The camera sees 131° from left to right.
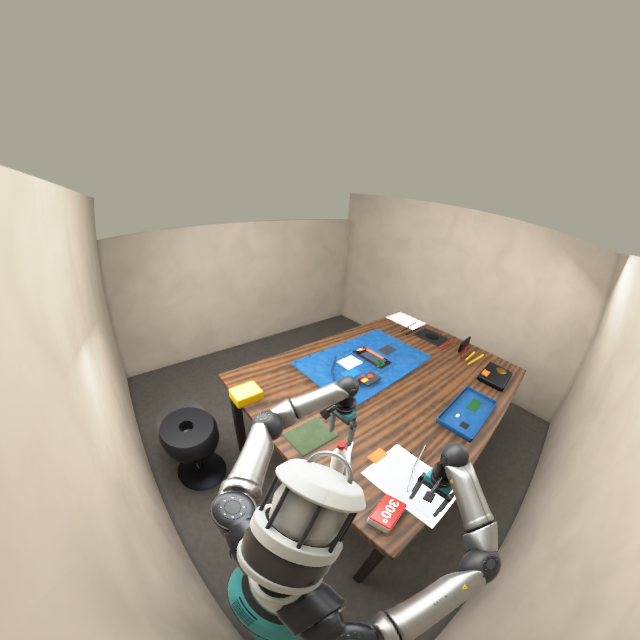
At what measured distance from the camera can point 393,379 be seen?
1.71 meters

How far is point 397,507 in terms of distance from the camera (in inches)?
34.41

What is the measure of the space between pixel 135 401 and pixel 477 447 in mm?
2829

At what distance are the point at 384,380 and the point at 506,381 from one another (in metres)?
0.92

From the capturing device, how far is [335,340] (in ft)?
7.11

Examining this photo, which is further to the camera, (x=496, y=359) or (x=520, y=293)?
(x=520, y=293)

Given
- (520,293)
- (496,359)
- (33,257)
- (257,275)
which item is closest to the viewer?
(33,257)

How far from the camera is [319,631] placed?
0.805ft

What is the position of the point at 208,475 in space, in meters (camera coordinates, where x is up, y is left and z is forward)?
(-1.094, 0.785, 1.659)

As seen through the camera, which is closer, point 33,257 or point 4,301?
point 4,301

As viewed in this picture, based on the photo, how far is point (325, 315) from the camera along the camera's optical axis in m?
4.27

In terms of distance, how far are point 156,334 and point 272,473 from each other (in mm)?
1898

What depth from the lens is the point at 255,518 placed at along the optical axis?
30.2 cm

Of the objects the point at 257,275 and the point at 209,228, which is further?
the point at 257,275

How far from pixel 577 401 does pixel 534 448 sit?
2.340 ft

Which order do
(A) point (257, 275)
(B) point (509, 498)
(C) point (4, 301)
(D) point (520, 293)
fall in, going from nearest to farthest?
(C) point (4, 301)
(B) point (509, 498)
(D) point (520, 293)
(A) point (257, 275)

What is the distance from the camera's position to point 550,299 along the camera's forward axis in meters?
2.08

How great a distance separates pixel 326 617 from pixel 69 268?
1.29 m

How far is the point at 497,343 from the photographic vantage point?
8.623 ft

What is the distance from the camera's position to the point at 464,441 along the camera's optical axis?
1.24 meters

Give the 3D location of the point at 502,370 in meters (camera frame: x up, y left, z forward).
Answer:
(-0.375, -1.356, 1.759)

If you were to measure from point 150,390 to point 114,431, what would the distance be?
1746 millimetres

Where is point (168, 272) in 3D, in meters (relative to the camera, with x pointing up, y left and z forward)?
(0.479, 1.528, 2.522)
